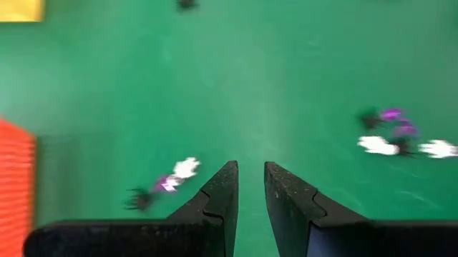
Q: in the tool frame, how should the end effector translate to align with the black spider at (140,200) (centimetres)?
left: 10.8 cm; down: 10.1 cm
How far ahead, along the approach direction, is the black spider at (140,200) from the gripper fingers (centimetres)?
11.1 cm
